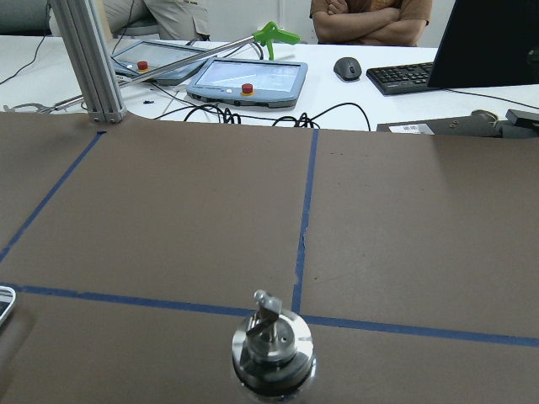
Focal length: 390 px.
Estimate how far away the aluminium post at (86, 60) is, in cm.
68.8
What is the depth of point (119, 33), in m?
1.555
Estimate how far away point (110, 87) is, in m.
0.698
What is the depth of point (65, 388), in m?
0.387
